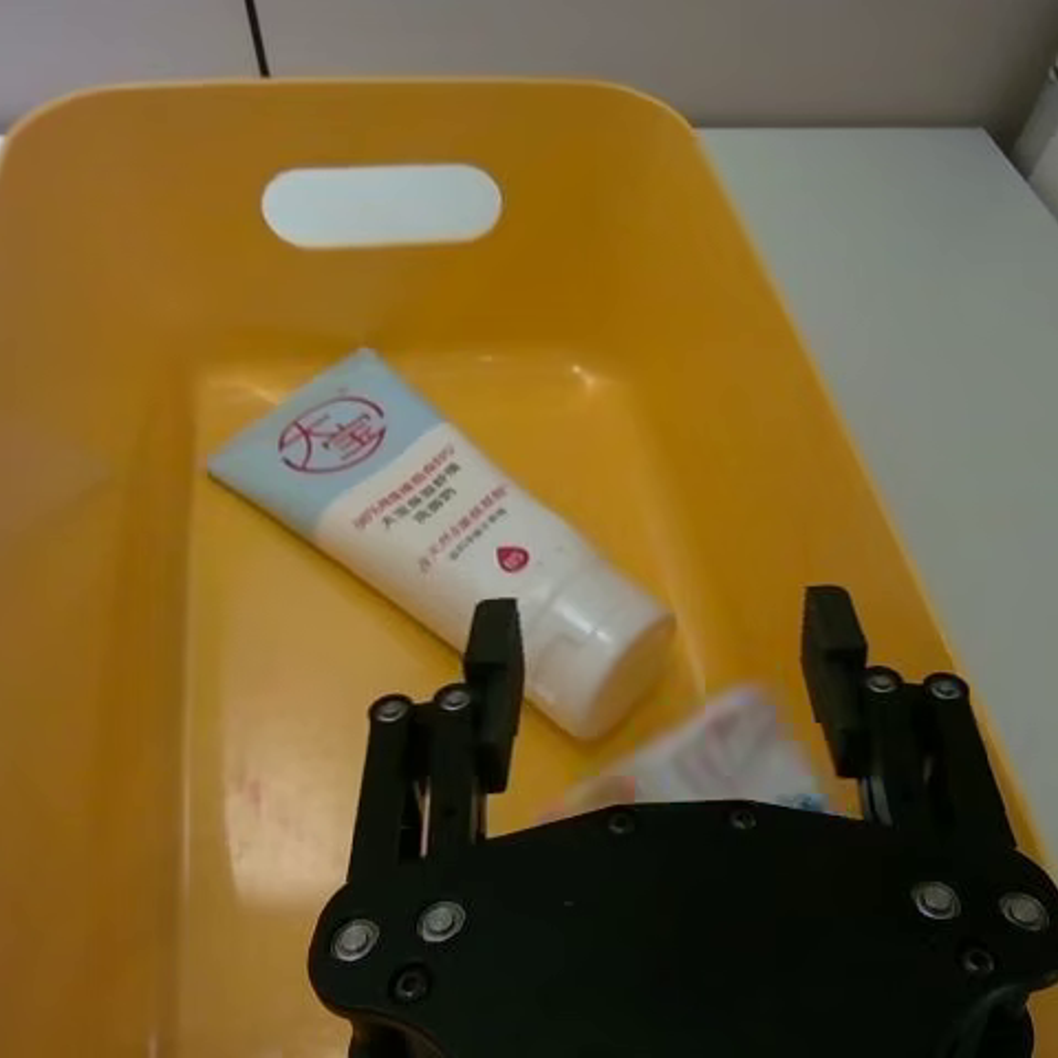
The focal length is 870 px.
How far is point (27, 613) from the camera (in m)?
0.197
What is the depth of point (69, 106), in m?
0.232
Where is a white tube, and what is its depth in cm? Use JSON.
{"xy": [433, 536], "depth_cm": 27.0}
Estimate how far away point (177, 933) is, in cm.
22.6
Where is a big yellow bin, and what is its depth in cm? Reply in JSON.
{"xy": [62, 664], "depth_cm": 21.0}
